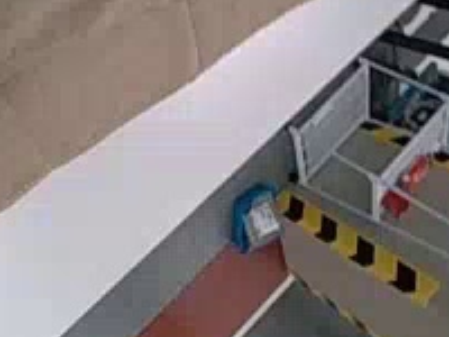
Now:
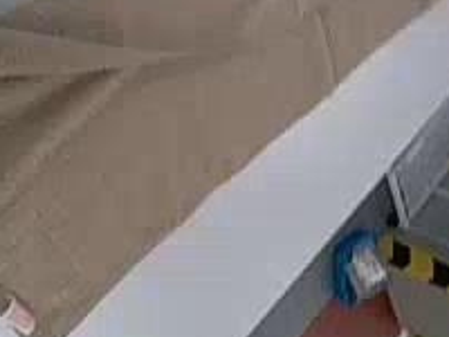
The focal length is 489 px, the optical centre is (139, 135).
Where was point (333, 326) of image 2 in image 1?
[226, 270]
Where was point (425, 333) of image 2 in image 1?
[308, 279]
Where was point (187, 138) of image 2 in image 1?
[20, 119]
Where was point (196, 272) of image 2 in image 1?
[31, 252]
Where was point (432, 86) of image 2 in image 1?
[308, 74]
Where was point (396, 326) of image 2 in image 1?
[284, 272]
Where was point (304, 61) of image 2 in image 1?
[165, 44]
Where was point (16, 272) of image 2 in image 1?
out of view
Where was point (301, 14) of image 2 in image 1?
out of view
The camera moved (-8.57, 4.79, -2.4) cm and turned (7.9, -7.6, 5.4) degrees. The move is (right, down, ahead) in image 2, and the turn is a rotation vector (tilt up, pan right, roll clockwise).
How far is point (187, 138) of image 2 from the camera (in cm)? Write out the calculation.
In image 1: (20, 119)
Lens distortion: small
With the camera's turn undone = (20, 119) rotated by (-7.9, 7.6, -5.4) degrees = (89, 194)
Parallax in x = 89 - 187 = -98 px
Pixels from centre = 89 - 139 = -50 px
Depth = (focal length * move right - pixels from centre * move ahead) / parallax = (489 * (-8.57) - (-50) * (-2.4)) / (-98) = (-4190.73 - 120) / (-98) = -4310.73 / (-98) = 44.0 cm
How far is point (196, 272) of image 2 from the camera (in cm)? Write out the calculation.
In image 1: (31, 252)
Lens distortion: small
With the camera's turn undone = (31, 252) rotated by (-7.9, 7.6, -5.4) degrees = (109, 330)
Parallax in x = 109 - 196 = -87 px
Pixels from centre = 109 - 139 = -30 px
Depth = (focal length * move right - pixels from centre * move ahead) / parallax = (489 * (-8.57) - (-30) * (-2.4)) / (-87) = (-4190.73 - 72) / (-87) = -4262.73 / (-87) = 49.0 cm
